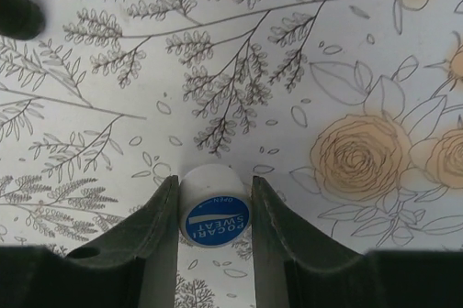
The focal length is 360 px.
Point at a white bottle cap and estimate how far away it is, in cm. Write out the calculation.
Pixel: (214, 203)
Edge pixels: (214, 164), (214, 247)
Apparent size = 247 − 164 = 83 px
True size ≈ 3.2 cm
Depth = focal length × true size / apparent size = 360 × 3.2 / 83 = 13.9 cm
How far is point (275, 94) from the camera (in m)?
0.14
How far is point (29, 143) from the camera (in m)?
0.17
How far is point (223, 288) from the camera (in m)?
0.18
